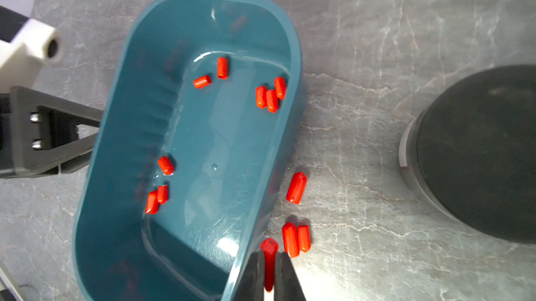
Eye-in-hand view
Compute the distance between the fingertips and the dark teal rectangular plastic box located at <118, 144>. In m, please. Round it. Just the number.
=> 0.18
